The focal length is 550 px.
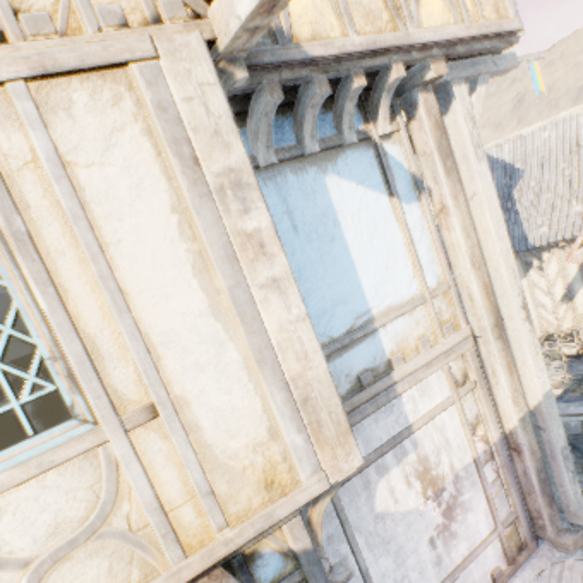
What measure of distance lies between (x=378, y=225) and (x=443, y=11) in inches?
86.3

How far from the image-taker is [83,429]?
9.92 ft

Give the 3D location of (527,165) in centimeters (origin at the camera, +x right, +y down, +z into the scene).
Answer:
(695, -358, 1630)

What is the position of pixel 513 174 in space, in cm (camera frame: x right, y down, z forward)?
(666, -339, 1656)

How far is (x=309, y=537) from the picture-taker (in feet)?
12.3

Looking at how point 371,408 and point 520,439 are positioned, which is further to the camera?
point 520,439

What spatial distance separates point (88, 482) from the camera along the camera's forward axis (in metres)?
3.00

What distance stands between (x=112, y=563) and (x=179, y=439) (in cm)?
77

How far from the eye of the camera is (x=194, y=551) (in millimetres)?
3191

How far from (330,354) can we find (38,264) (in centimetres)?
286

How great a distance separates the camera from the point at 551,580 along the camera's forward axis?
224 inches

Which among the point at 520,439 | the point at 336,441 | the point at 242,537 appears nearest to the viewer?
the point at 242,537

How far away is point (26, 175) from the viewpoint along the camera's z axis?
3.09 meters

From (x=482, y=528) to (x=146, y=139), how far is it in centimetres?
549

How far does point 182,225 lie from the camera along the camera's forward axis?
3.44 m

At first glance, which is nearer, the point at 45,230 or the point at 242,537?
the point at 45,230

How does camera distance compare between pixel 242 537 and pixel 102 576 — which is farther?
pixel 242 537

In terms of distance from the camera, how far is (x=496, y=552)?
20.1 feet

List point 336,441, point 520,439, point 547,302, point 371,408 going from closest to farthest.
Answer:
point 336,441
point 371,408
point 520,439
point 547,302

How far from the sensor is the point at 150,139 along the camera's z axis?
11.2ft

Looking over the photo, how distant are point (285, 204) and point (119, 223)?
2195 mm

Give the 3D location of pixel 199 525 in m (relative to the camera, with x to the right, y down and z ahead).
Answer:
(-0.56, 1.44, 3.24)

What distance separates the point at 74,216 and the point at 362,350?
3.16 metres
